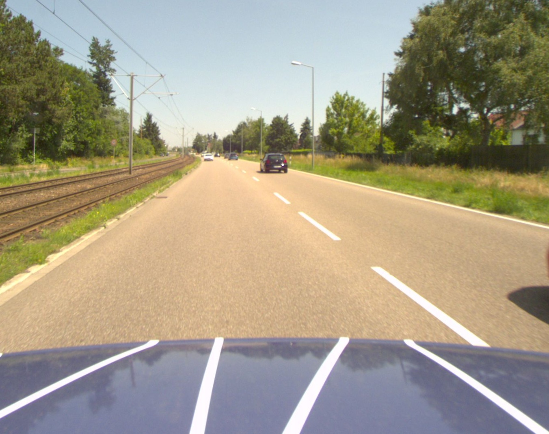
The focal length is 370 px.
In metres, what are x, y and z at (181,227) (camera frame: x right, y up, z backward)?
(-2.13, -0.24, -8.22)

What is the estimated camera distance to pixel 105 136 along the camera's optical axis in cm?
4997

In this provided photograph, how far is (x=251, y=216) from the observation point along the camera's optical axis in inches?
385

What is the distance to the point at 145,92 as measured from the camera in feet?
80.7

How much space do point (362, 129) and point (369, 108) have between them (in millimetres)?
3496

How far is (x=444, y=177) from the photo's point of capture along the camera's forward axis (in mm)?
19447

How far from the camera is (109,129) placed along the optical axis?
54339 mm

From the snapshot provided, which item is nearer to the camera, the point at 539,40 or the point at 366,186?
the point at 366,186

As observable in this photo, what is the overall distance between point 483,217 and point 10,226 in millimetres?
11542

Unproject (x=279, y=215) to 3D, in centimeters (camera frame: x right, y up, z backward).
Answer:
(5, 6, -988)

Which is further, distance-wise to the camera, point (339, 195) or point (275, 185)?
point (275, 185)

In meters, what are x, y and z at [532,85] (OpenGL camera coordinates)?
(13.56, 7.19, -21.15)

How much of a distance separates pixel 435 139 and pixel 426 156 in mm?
1648

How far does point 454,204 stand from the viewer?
467 inches

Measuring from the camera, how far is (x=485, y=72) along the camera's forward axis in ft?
87.6

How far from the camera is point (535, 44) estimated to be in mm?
21152

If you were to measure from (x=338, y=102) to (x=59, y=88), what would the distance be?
39.9 m

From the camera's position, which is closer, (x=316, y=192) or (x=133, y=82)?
(x=316, y=192)

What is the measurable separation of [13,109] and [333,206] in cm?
2983

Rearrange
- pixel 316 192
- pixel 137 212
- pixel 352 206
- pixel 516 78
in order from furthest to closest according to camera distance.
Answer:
1. pixel 516 78
2. pixel 316 192
3. pixel 352 206
4. pixel 137 212

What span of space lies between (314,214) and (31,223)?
7.20 metres

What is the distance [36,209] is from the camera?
10.1 metres

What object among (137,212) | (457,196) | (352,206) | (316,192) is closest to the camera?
(137,212)
